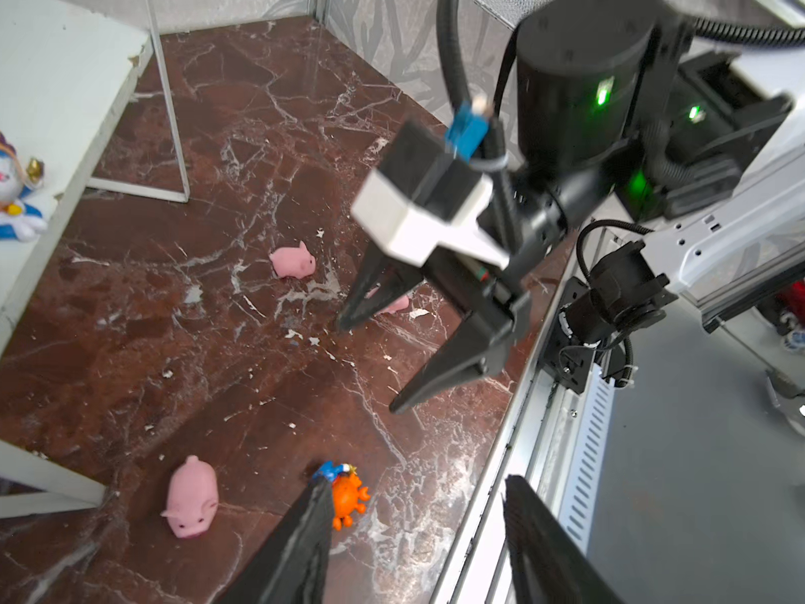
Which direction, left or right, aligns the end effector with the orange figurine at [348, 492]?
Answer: Left.
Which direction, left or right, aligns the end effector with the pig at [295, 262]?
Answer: Left.
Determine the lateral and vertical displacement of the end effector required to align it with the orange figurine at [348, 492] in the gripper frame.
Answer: 5.7 cm left and 17.6 cm down.
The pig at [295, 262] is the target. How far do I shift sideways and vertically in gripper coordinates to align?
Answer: 13.3 cm left and 4.6 cm down.
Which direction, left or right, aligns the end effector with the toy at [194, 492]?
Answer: Left.
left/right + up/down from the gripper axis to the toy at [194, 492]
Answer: 16.1 cm left and 13.9 cm down.
